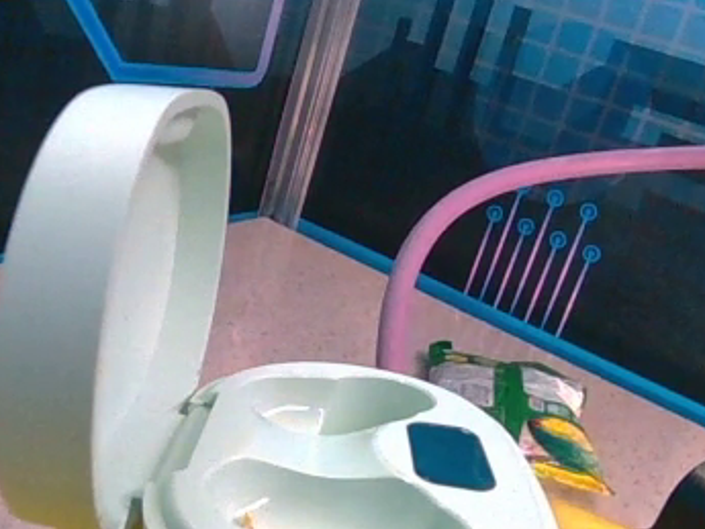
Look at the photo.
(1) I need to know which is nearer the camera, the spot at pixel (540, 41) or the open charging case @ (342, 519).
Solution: the open charging case @ (342, 519)
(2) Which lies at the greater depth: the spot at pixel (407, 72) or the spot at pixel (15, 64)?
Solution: the spot at pixel (407, 72)
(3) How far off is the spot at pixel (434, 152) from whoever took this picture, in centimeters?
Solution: 88.3 cm
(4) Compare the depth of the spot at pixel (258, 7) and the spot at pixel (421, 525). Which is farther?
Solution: the spot at pixel (258, 7)
